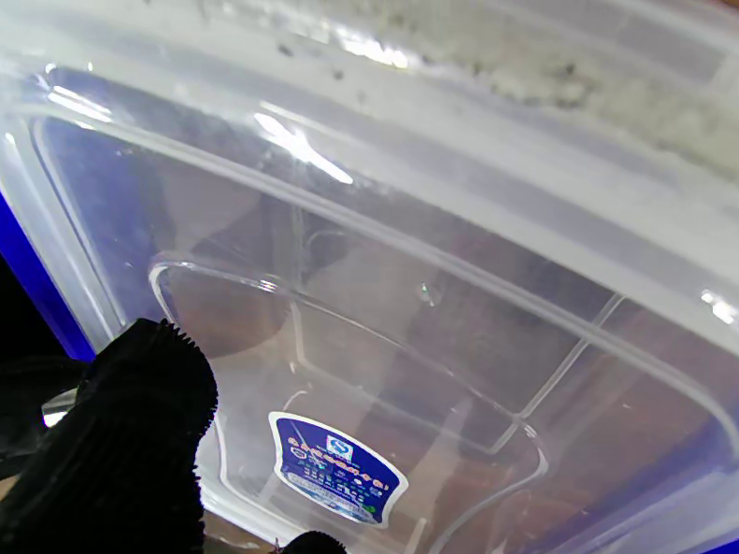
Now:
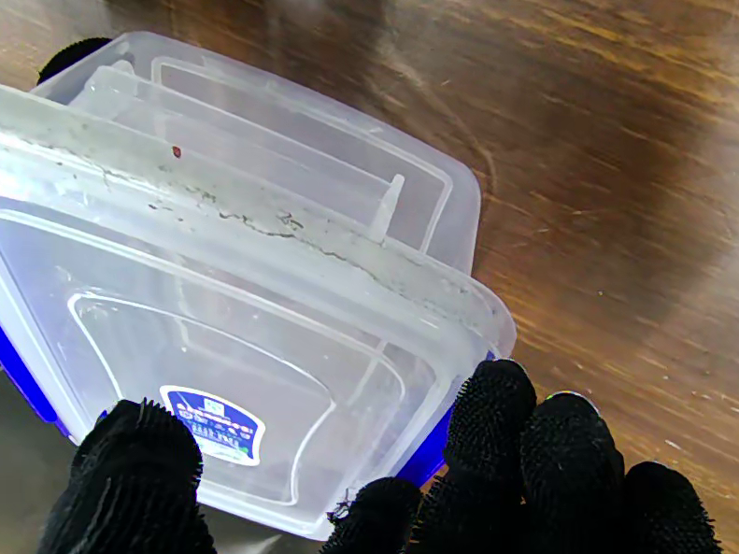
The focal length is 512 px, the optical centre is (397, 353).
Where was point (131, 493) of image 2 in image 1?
on the gripper
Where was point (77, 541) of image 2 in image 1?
on the gripper
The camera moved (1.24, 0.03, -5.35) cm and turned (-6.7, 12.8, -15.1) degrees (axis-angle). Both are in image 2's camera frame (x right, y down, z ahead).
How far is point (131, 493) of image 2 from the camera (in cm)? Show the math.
In image 1: it moves with the camera, so can't triangulate
Depth ≈ 8.4 cm
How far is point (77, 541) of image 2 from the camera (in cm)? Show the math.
In image 1: it moves with the camera, so can't triangulate
Depth ≈ 7.6 cm
